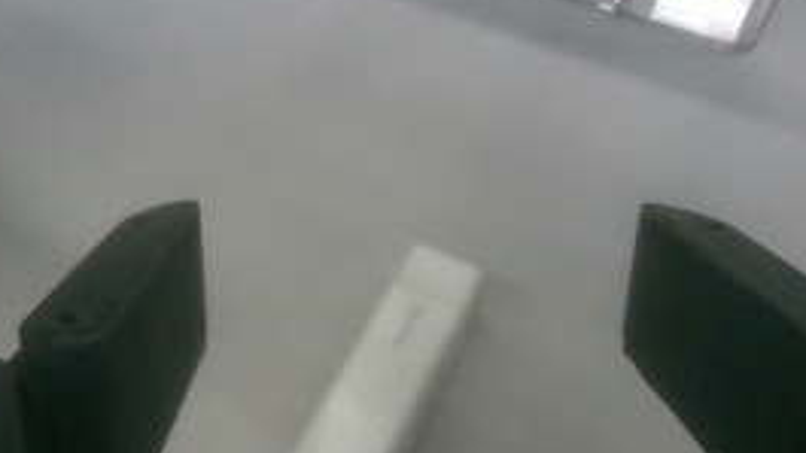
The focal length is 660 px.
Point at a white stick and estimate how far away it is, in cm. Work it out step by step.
Location: (369, 418)
Edges: (322, 398), (408, 449)
Apparent size = sqrt((408 - 322)^2 + (449 - 398)^2) = 100 px
Physical size ≈ 2.0 cm
Distance from the camera = focal length * physical size / apparent size = 660 * 2.0 / 100 = 13.2 cm
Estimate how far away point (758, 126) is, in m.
0.192
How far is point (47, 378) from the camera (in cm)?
6.3
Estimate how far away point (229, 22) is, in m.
0.241
